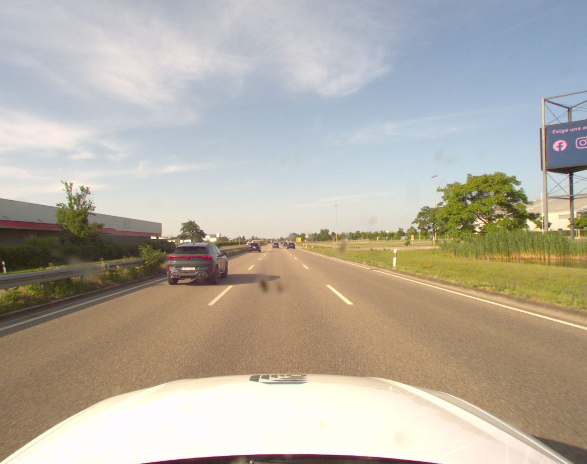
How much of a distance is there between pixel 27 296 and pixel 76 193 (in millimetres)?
49341

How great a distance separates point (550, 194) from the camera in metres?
36.3

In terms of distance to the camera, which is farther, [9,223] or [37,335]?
[9,223]

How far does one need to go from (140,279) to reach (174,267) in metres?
3.61

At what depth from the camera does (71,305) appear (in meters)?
8.65

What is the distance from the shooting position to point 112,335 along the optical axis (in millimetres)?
5749

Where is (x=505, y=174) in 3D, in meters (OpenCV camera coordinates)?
(23.20, -6.22, 40.24)

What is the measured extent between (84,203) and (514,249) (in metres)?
54.4

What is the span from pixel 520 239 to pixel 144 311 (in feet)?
110

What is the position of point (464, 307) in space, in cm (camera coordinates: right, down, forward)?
(391, 173, 829)

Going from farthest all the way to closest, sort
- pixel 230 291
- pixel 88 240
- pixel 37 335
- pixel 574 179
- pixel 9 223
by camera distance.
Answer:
pixel 88 240 > pixel 9 223 > pixel 574 179 > pixel 230 291 > pixel 37 335

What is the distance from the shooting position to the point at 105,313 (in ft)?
25.0

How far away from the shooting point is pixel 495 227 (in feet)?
124

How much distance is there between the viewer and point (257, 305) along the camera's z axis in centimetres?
852

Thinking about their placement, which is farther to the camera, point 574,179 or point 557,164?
point 574,179

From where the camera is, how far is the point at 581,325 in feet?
21.5

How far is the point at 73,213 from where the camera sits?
48583mm

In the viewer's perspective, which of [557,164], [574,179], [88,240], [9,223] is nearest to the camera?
[557,164]

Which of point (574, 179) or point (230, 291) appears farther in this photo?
point (574, 179)

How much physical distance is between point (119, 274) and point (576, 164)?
41075 mm

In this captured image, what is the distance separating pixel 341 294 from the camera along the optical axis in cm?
1033

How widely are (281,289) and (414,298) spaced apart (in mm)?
4090

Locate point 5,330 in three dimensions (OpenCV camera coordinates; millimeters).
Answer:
(-5300, 1783, 6058)
